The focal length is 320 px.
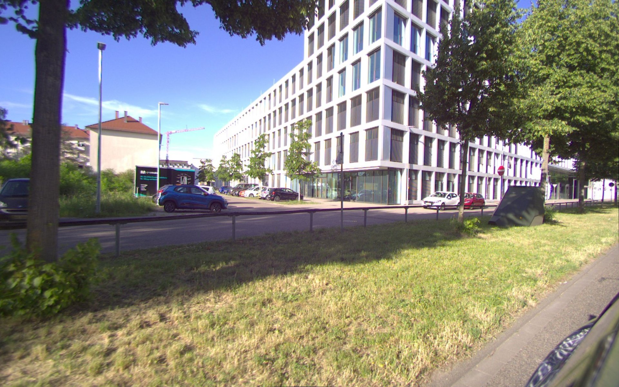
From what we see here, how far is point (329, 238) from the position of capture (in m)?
8.02

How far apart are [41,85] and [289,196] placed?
31.1 m

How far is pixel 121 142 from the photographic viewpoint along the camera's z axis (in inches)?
2630

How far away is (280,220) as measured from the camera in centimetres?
1327

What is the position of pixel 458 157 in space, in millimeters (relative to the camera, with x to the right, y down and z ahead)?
(17681, -3614, 36983)

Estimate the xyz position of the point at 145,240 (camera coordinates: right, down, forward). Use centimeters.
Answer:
(-403, 123, 808)

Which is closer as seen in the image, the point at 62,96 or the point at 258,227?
the point at 62,96

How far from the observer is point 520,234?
989 cm

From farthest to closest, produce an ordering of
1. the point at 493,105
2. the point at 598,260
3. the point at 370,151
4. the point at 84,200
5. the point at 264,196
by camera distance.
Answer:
1. the point at 264,196
2. the point at 370,151
3. the point at 84,200
4. the point at 493,105
5. the point at 598,260

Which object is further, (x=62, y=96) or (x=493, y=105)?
(x=493, y=105)

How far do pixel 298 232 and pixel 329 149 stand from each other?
27907 millimetres

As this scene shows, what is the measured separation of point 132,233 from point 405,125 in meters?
25.7

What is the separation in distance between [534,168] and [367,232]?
60839 millimetres

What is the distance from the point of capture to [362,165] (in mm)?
29949

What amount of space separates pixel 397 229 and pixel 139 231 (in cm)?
796

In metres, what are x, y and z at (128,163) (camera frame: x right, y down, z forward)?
(-37.38, -5.27, 67.70)

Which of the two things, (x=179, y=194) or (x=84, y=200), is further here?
(x=179, y=194)

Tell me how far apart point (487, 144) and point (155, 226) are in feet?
141

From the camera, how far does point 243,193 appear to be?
43390 mm

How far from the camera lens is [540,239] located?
887cm

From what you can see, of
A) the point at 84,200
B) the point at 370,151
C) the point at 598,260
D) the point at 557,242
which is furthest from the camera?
the point at 370,151

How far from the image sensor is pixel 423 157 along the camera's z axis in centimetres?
3179

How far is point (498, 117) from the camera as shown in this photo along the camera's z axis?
29.5ft
